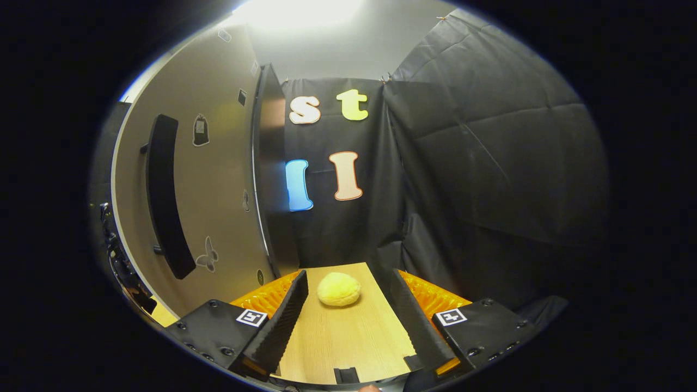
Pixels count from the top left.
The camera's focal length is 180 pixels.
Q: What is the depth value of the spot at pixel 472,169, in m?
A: 0.443 m
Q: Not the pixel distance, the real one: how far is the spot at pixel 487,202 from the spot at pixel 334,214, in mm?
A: 772 mm
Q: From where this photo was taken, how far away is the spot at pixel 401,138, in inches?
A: 34.6 in
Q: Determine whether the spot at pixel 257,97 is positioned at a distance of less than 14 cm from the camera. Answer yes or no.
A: no
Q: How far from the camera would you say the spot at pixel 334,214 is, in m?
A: 0.981 m
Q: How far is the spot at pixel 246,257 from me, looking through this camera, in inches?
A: 10.9 in
